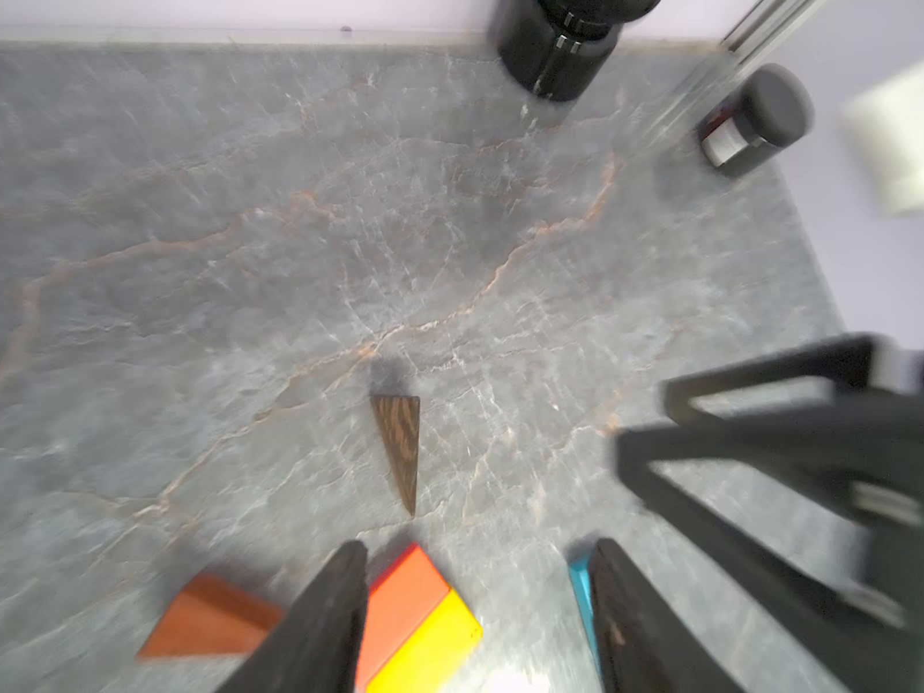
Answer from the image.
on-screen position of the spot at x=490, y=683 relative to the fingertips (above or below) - below
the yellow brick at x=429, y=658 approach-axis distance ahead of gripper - 5 cm
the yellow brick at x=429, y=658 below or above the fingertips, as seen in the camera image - below
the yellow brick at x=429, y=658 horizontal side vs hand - left
